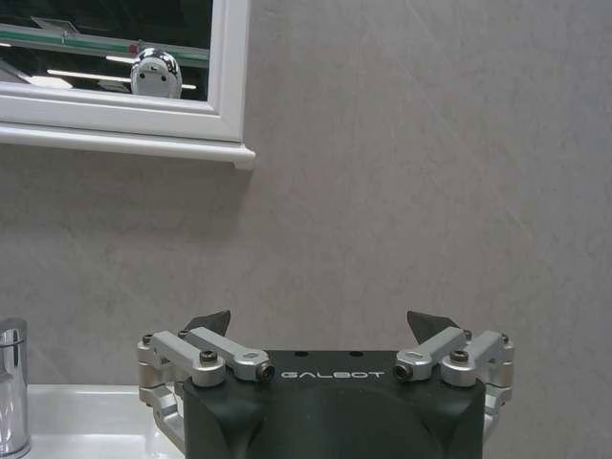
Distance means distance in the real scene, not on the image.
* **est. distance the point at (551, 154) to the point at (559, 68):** 15 cm.
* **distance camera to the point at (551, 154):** 68 cm.
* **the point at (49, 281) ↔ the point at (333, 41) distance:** 59 cm.
